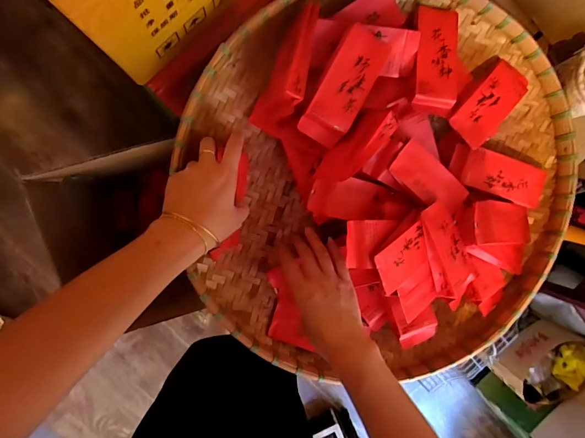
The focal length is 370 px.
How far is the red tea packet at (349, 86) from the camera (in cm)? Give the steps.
Edges: (373, 34), (315, 141)
Actual size ≈ 14.5 cm
Size in the image = √((373 - 315)² + (141 - 34)²) = 122 px
Depth = focal length · actual size / size in the image = 370 · 14.5 / 122 = 44.0 cm
